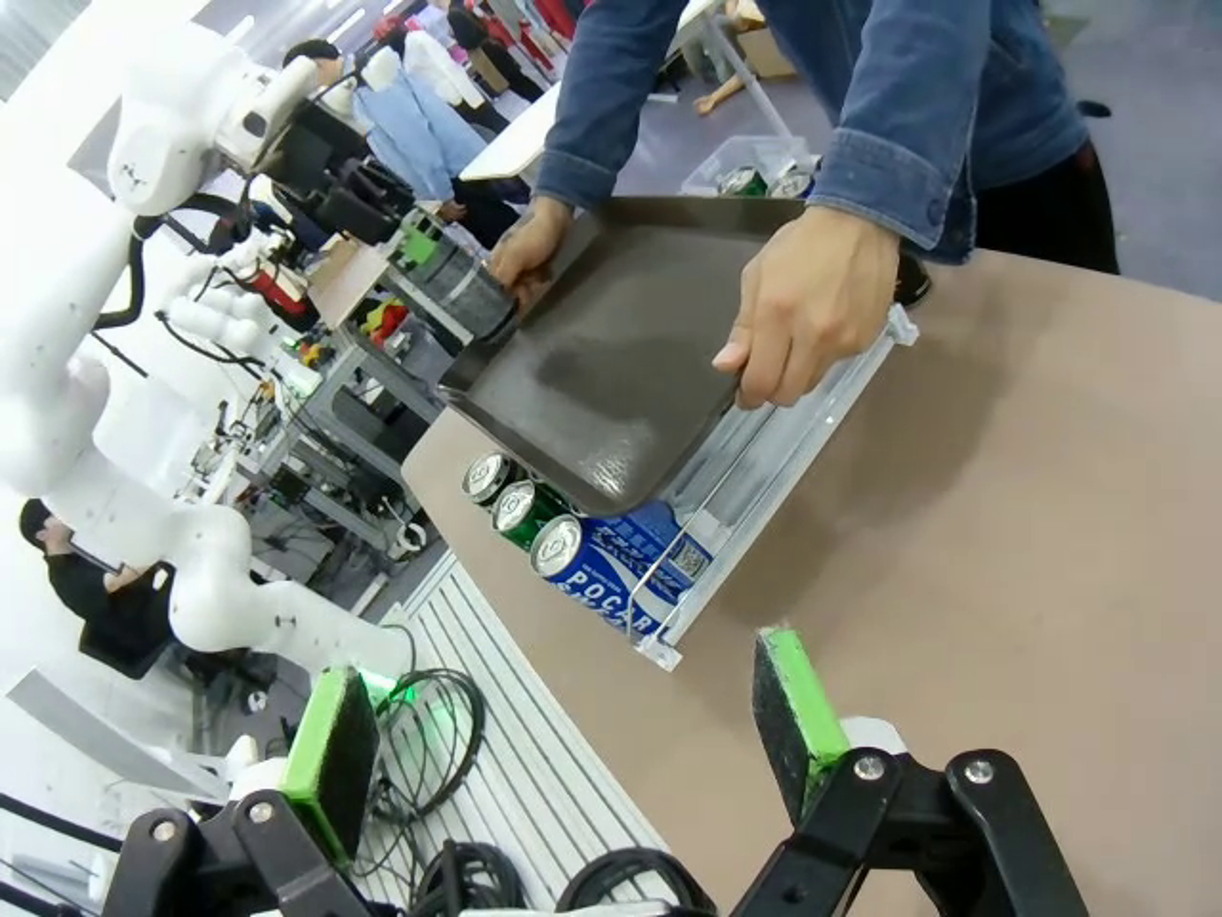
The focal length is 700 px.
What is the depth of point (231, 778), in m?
1.065
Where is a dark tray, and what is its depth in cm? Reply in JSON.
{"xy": [604, 392], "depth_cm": 57.8}
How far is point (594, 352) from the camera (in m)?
0.620
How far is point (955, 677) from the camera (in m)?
0.410
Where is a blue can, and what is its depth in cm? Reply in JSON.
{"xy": [676, 574], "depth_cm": 55.9}
